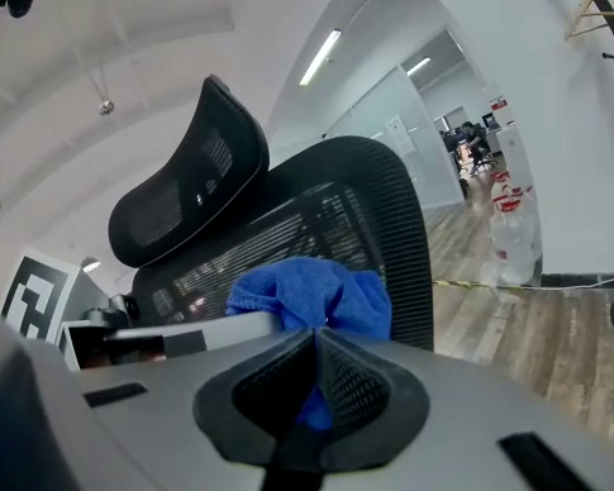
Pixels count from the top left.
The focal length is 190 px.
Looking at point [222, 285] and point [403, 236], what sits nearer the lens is point [403, 236].
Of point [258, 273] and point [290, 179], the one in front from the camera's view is point [258, 273].
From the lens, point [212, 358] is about 6.8 cm away.
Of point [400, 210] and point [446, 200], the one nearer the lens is point [400, 210].
